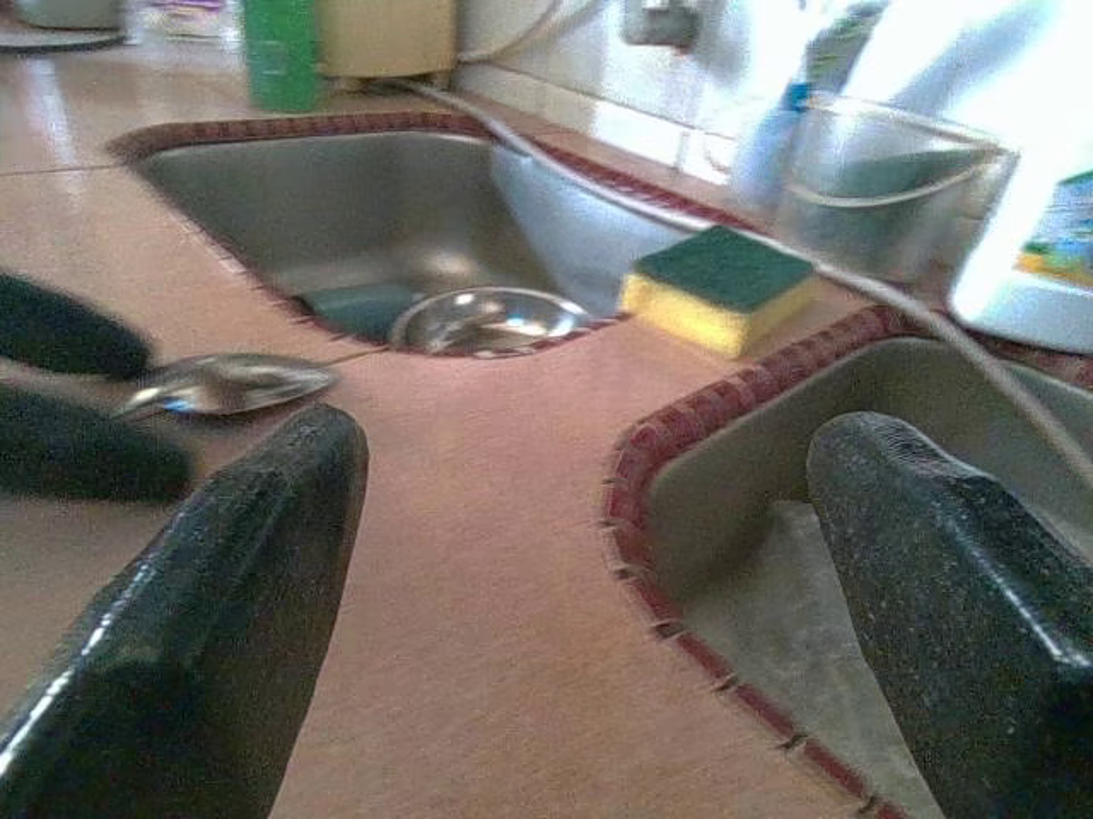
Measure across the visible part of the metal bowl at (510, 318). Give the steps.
Real size ≈ 13.5 cm
Opposite edges: (394, 323), (589, 316)
Size in the image = √((589 − 394)² + (323 − 316)²) = 195 px
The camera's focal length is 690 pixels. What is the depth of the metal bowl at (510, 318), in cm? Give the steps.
Distance = focal length × real size / size in the image = 690 × 13.5 / 195 = 47.8 cm
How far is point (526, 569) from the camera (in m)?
0.20
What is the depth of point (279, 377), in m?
0.26
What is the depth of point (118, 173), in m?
0.43
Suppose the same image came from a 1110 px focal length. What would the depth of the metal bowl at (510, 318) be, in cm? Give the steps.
Distance = focal length × real size / size in the image = 1110 × 13.5 / 195 = 76.8 cm
